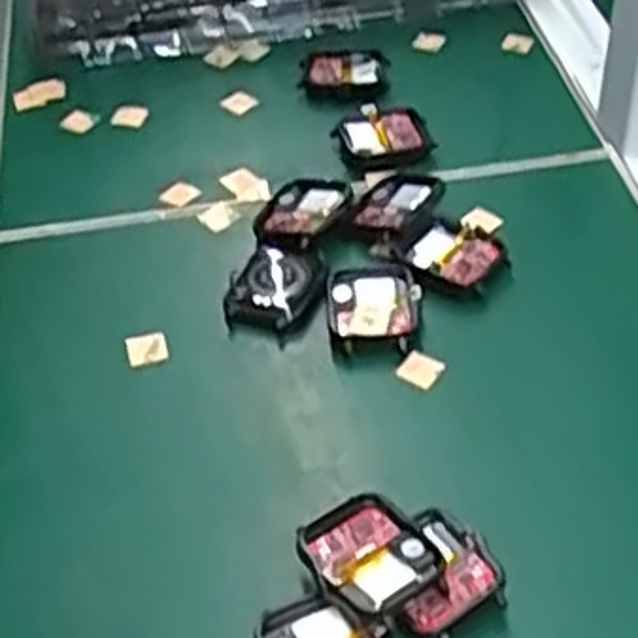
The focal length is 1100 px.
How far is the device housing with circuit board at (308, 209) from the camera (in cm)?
50.7
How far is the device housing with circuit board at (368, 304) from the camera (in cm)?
46.6
